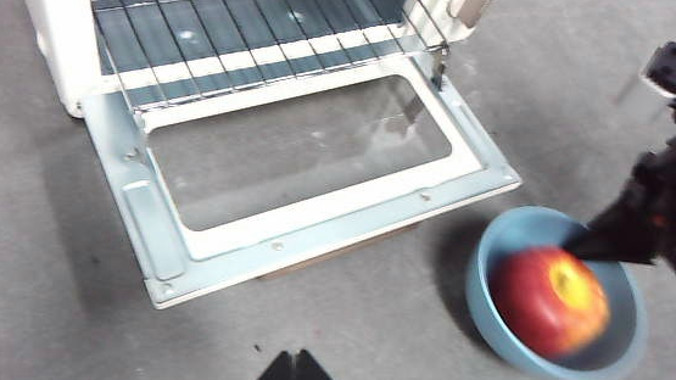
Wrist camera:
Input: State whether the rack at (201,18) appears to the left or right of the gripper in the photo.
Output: left
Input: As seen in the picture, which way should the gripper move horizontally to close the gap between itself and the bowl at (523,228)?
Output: right
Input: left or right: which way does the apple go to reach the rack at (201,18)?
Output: left
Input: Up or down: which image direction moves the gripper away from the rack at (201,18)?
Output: down
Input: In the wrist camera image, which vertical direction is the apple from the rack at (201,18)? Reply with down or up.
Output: down
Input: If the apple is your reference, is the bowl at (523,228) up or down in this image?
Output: up
